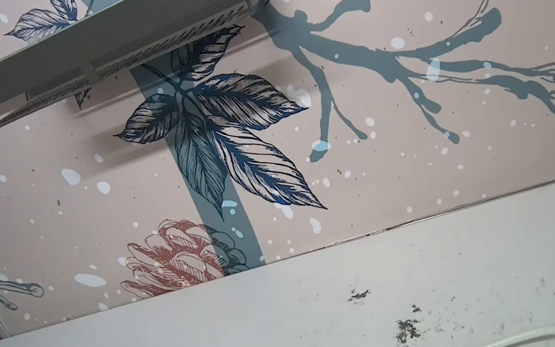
nearer the camera, the spot at pixel [30, 345] or the spot at pixel [421, 239] - The spot at pixel [421, 239].
the spot at pixel [466, 108] vs the spot at pixel [252, 170] nearer camera - The spot at pixel [466, 108].
the spot at pixel [511, 87] depth value - 48.5 cm.
greater camera distance (the spot at pixel [190, 295], the spot at pixel [463, 69]) - The spot at pixel [190, 295].
the spot at pixel [252, 170] → the spot at pixel [463, 69] length - 36.4 cm.
Euclidean the spot at pixel [511, 87]–the spot at pixel [190, 295] - 59.7 cm.
